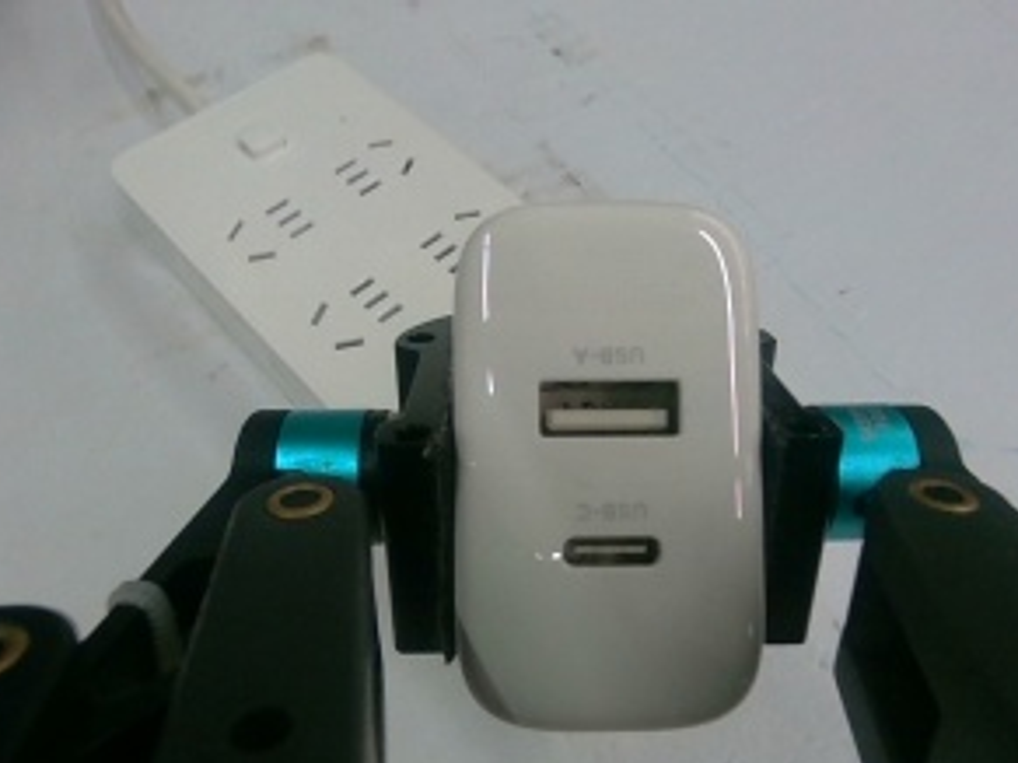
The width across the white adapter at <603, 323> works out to 3.6 cm.
